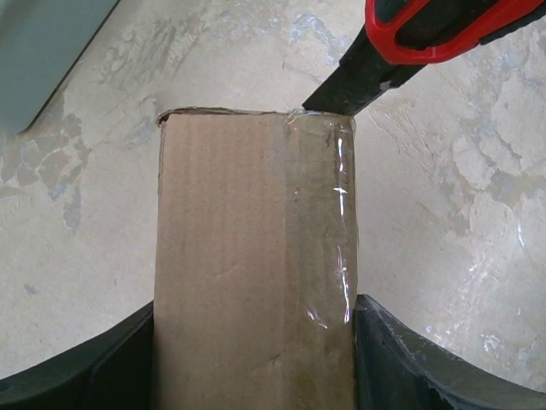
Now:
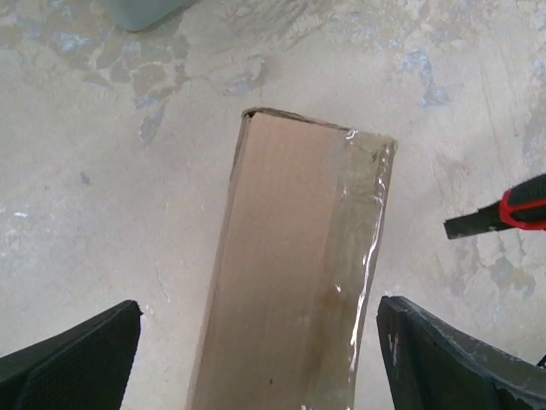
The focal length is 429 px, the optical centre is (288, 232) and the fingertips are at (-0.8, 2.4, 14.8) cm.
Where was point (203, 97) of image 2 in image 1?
[110, 160]
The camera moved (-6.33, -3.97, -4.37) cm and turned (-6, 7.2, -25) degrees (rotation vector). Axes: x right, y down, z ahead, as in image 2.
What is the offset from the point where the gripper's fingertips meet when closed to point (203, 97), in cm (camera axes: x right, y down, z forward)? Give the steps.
In image 1: (110, 160)
Lens distortion: small
Without the rotation = (110, 160) rotated by (6, -7.2, 25) degrees = (100, 21)
Shift in x = 100 − 203 = -103 px
Pixels from centre = 100 − 288 = -188 px
Depth = (focal length × move right − pixels from centre × move ahead) ÷ shift = (429 × (-6.33) − (-188) × (-4.37)) ÷ (-103) = (-2715.57 − 821.56) ÷ (-103) = -3537.13 ÷ (-103) = 34.3 cm
Right of the camera = (x − centre x) × depth ÷ focal length = (203 − 288) × 34.3 ÷ 429 = -6.8 cm
Down from the camera = (y − centre y) × depth ÷ focal length = (97 − 232) × 34.3 ÷ 429 = -10.8 cm
From the fingertips = (right, down, depth) − fingertips = (-6.8, -10.8, 34.3) − (-0.8, 2.4, 14.8) = (-6.0, -13.2, 19.5) cm
Between the fingers? no
